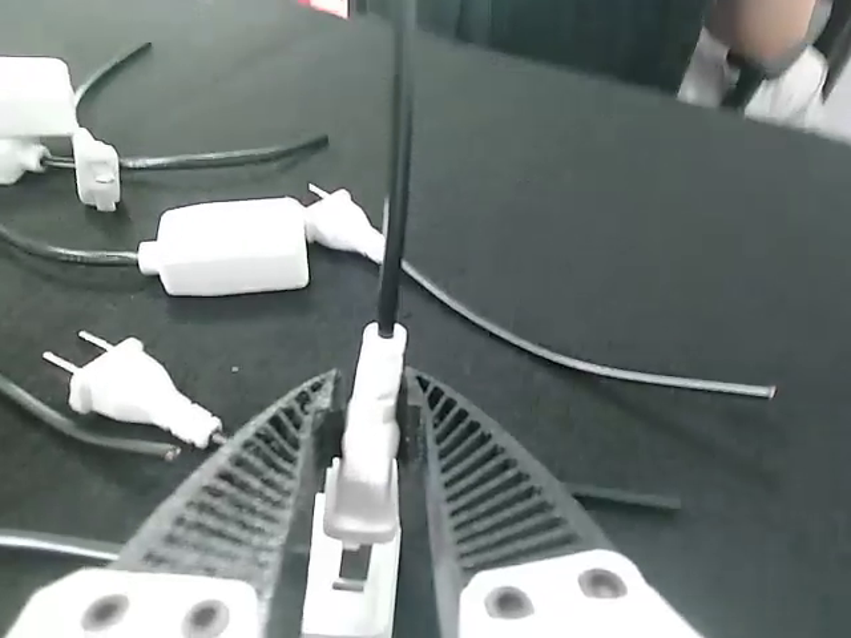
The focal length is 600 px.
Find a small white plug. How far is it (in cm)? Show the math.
Position in the image: (125, 386)
Endpoints: (127, 422), (146, 353)
Apparent size = √((146 − 127)² + (422 − 353)²) = 72 px
Actual size ≈ 2.0 cm
Distance from the camera = focal length × actual size / apparent size = 600 × 2.0 / 72 = 16.7 cm
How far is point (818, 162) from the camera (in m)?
0.268
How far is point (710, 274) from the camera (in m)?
0.215
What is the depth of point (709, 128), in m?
0.282
